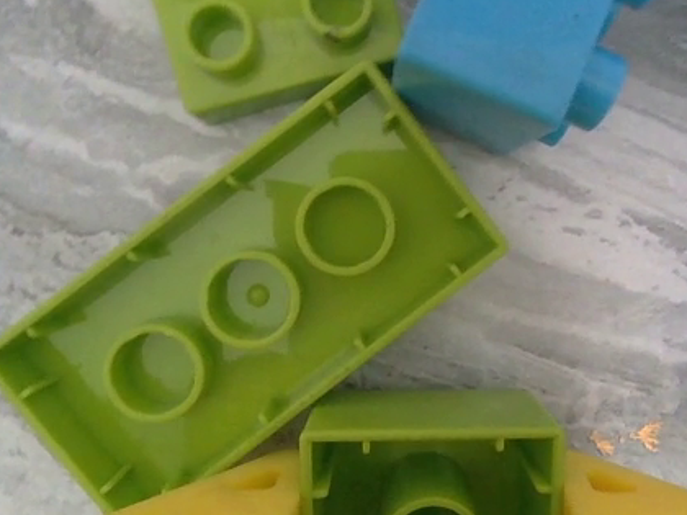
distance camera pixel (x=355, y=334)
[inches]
about 3.6 inches
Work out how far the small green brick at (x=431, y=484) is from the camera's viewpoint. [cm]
about 8.0 centimeters
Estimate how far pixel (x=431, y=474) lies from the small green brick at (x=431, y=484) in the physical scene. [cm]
about 0.2 centimeters
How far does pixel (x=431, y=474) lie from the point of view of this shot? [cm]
about 8.2 centimeters
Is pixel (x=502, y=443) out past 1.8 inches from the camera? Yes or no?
yes
